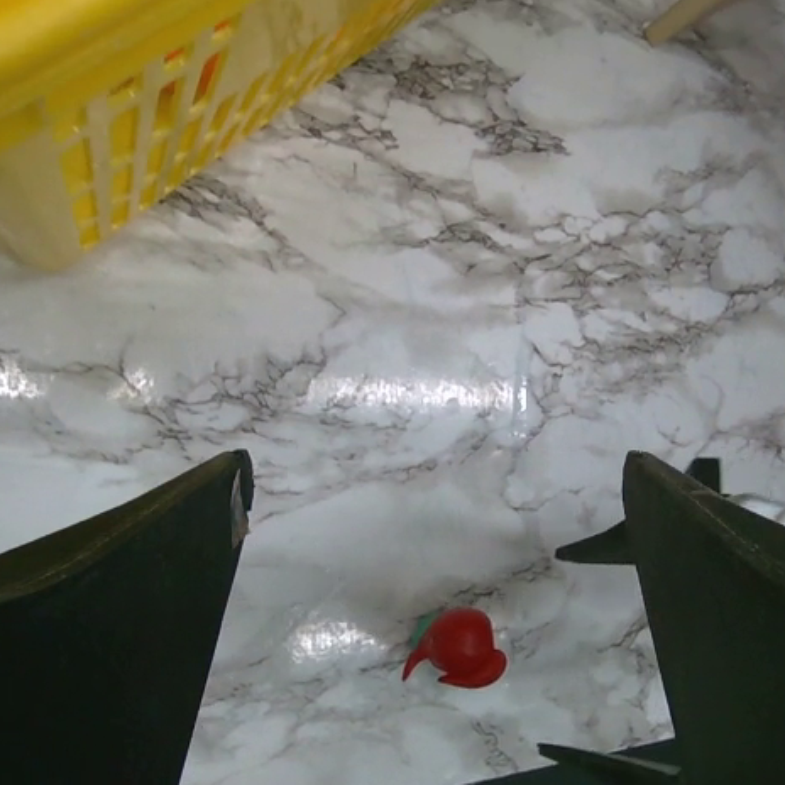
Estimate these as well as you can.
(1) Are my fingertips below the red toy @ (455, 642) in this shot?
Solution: no
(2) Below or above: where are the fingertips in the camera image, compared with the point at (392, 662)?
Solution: above
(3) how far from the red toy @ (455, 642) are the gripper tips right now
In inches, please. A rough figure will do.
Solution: 8 in
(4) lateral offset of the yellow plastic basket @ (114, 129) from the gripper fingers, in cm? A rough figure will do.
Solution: left 8 cm
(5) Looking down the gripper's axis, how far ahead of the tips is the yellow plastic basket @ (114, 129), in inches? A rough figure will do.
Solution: 3 in
